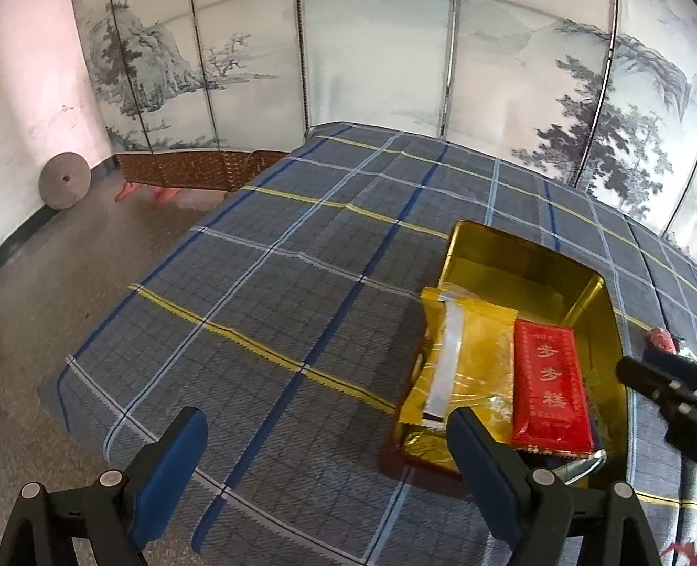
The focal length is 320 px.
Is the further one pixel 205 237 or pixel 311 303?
pixel 205 237

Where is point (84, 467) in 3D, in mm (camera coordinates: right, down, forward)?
(-778, 519, 593)

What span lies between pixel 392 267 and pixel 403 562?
25.6 cm

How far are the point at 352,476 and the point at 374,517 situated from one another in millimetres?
32

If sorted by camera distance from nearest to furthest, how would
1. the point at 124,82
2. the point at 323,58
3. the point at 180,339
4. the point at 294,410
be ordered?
the point at 294,410, the point at 180,339, the point at 323,58, the point at 124,82

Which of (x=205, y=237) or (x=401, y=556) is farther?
(x=205, y=237)

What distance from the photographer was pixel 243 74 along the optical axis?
104.1 centimetres

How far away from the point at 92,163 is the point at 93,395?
2.90 meters

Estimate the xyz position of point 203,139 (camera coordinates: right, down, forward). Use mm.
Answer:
(-681, -718, 1343)

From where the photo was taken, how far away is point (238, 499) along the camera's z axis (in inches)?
6.41

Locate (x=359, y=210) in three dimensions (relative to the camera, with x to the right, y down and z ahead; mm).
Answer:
(14, -90, 393)

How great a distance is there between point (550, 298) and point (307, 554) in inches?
12.65

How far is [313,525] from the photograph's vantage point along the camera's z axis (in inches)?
6.03

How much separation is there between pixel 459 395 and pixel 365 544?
0.350 feet

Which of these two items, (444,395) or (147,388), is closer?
(444,395)

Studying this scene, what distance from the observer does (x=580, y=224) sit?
1.391 feet

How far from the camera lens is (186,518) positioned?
14.8 centimetres

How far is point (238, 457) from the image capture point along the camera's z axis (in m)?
0.18

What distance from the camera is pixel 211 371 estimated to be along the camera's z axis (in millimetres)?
230

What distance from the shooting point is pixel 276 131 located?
1196 mm

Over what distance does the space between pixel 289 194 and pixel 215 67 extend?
1104 millimetres

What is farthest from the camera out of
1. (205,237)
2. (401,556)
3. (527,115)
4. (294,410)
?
(527,115)

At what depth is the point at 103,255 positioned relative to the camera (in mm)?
1338
